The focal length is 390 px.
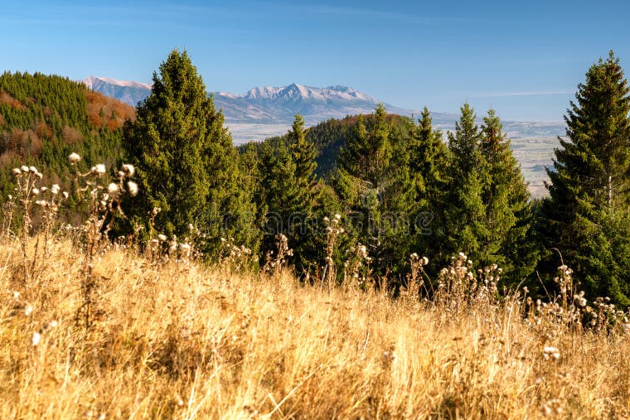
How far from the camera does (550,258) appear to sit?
98.7 ft

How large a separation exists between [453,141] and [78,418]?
3018cm

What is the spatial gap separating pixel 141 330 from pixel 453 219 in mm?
26975

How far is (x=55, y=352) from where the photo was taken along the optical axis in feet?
8.30

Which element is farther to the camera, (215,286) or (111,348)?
(215,286)

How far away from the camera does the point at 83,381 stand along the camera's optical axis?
237cm

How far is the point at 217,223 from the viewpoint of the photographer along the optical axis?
67.2ft

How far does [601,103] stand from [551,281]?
13343 millimetres

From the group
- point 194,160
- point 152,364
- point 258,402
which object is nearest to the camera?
point 258,402

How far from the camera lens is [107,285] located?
4211 mm

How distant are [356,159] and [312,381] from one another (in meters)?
31.6

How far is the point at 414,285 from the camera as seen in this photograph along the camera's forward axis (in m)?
5.58

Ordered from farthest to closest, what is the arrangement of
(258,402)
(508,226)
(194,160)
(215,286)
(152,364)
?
(508,226), (194,160), (215,286), (152,364), (258,402)

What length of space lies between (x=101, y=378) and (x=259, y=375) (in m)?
1.02

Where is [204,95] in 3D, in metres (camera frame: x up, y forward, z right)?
(6.41, 21.81, -6.19)

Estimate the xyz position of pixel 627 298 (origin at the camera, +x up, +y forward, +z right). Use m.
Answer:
(-4.92, 21.26, 17.32)

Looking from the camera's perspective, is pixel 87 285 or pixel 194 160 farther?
pixel 194 160

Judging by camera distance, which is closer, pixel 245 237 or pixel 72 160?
pixel 72 160

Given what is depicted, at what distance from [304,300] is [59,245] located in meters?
3.73

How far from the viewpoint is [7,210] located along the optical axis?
15.7 feet

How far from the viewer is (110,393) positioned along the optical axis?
2337mm

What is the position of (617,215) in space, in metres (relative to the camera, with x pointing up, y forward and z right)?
(-0.36, 23.77, 18.78)

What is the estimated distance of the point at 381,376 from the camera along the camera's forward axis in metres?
2.75
